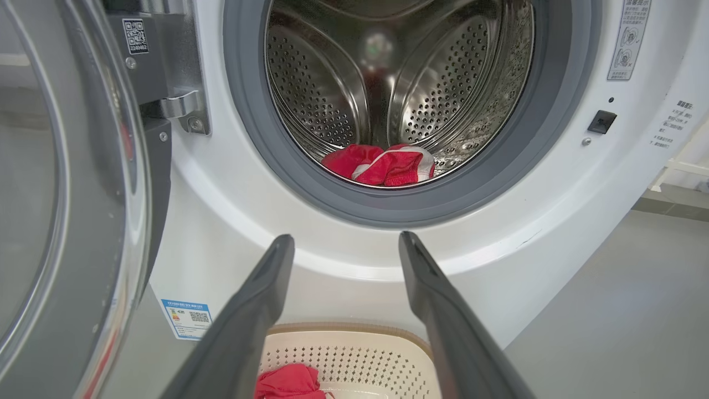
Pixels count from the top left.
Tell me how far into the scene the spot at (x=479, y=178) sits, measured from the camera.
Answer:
0.294 meters.
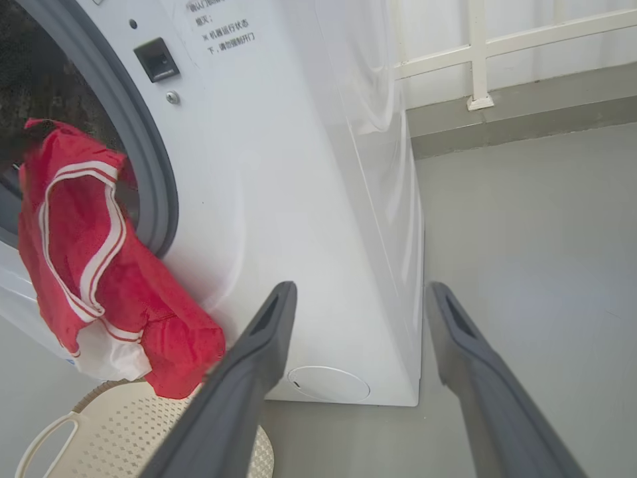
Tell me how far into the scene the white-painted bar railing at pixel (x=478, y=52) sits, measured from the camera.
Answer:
0.718 meters.
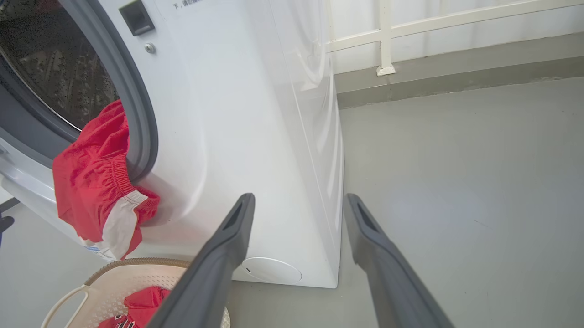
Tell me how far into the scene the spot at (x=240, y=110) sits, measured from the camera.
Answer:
0.168 meters.
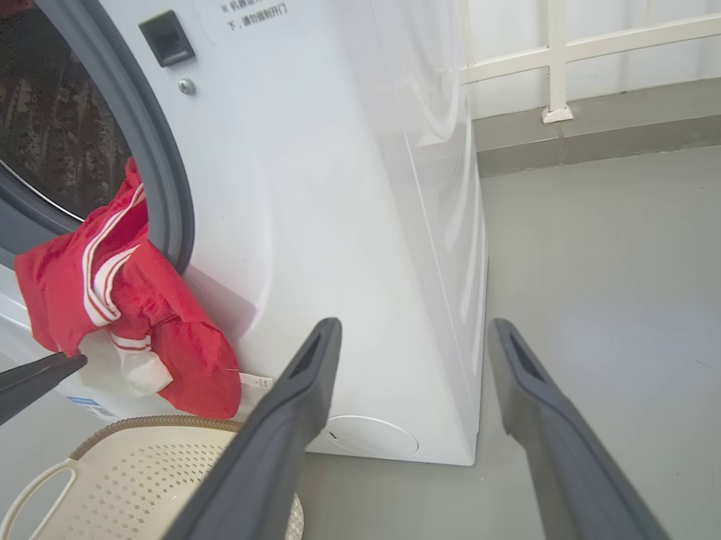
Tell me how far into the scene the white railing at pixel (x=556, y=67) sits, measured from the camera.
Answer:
0.705 meters.
